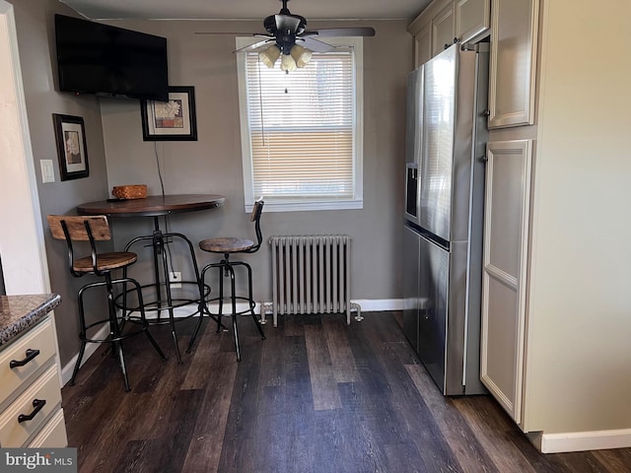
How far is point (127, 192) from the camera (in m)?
3.178
